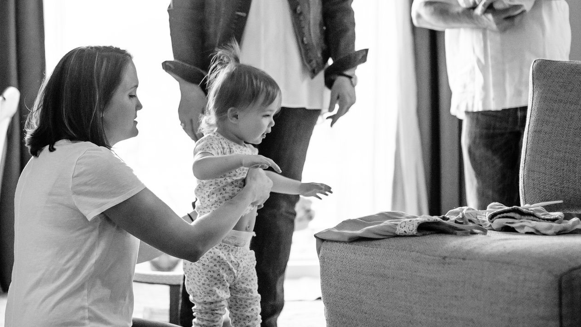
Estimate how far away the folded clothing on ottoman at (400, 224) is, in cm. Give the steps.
Opposite edges: (315, 235), (483, 225)
Physical size ≈ 29.5 cm
Size in pixels = √((483 - 315)² + (235 - 225)²) = 168 px
Focal length ≈ 950 px
Distance = focal length · physical size / size in pixels = 950 · 29.5 / 168 = 166.8 cm
